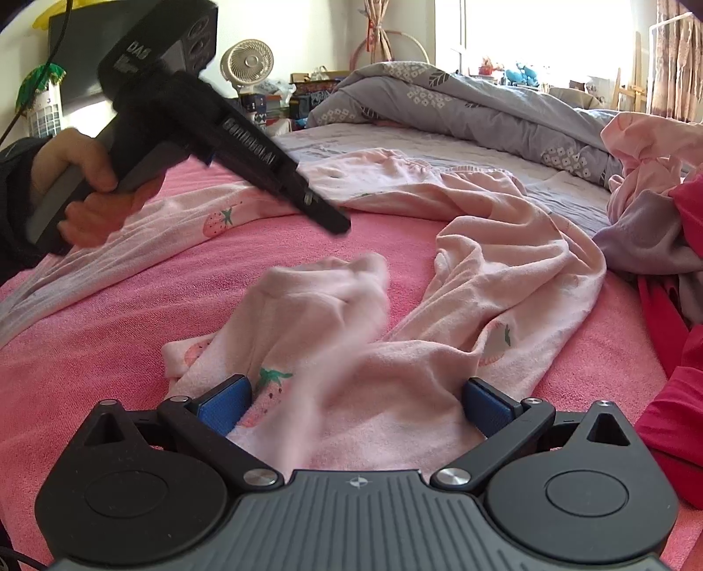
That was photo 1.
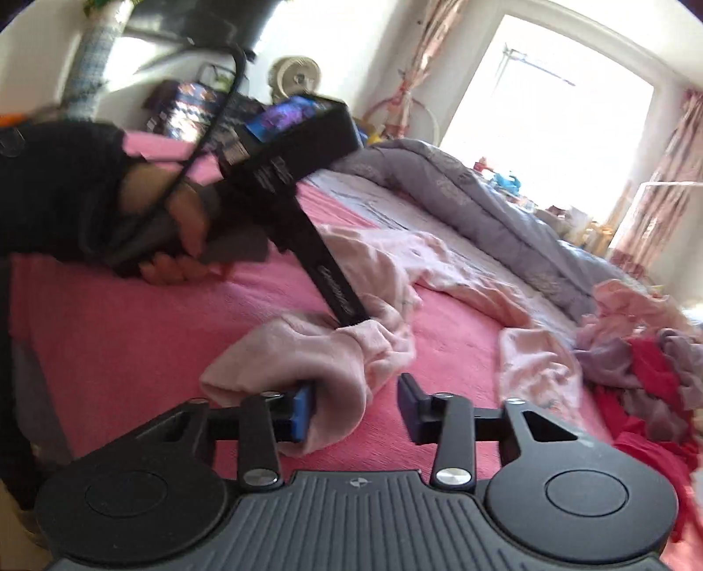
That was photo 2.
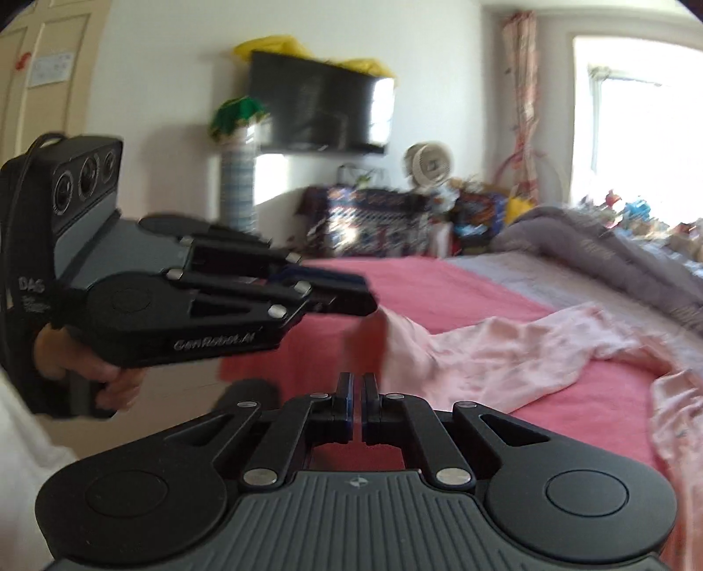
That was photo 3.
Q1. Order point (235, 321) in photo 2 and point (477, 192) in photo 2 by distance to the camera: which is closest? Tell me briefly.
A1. Should be point (235, 321) in photo 2.

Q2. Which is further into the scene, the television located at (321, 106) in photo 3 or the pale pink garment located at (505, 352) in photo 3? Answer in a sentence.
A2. The farther one is the television.

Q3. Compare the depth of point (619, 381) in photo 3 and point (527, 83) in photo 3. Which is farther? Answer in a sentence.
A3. Point (527, 83) in photo 3, it's more distant.

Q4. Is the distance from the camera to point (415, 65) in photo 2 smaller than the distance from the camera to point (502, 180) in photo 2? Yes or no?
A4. Yes

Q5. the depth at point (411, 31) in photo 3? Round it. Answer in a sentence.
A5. That's 68 inches.

